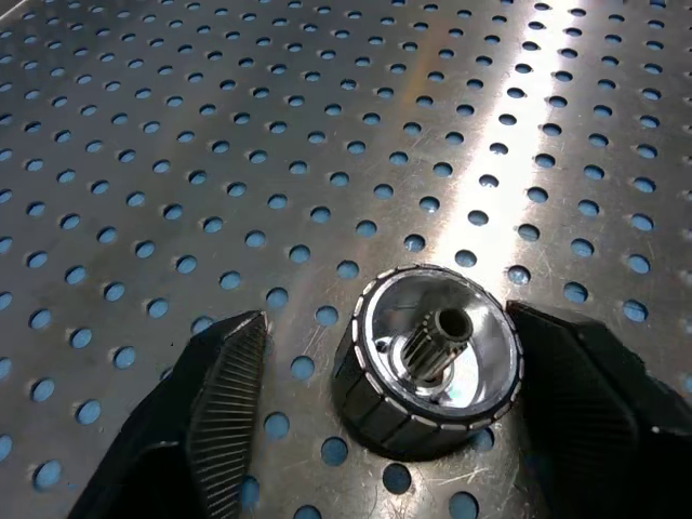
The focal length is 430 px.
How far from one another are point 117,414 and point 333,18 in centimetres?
17.6

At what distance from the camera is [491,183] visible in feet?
0.453

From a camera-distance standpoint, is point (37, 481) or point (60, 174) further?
point (60, 174)

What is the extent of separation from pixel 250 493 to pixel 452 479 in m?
0.044

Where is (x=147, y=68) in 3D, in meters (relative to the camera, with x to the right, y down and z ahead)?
(-0.083, -0.081, 0.176)

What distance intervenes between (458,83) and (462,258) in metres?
0.078

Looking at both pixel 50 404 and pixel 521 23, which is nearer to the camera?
pixel 50 404

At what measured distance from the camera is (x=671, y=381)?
0.103 metres

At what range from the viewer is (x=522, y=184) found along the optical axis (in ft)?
0.446

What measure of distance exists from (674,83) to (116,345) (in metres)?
0.213

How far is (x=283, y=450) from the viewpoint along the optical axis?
96 millimetres

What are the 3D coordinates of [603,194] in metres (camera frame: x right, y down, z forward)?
(0.081, -0.021, 0.134)

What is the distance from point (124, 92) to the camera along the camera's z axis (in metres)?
0.169

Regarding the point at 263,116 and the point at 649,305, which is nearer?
the point at 649,305

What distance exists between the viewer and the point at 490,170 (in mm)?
140

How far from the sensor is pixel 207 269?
0.123 m

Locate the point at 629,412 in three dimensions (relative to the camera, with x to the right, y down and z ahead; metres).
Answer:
(0.042, 0.022, 0.062)

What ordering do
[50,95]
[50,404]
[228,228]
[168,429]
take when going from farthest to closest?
[50,95]
[228,228]
[50,404]
[168,429]

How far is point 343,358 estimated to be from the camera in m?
0.093

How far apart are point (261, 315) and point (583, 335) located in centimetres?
6.8

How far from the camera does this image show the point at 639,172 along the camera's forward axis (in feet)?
0.454

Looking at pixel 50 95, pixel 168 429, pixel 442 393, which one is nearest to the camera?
pixel 168 429

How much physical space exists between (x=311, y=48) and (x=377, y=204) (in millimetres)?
88
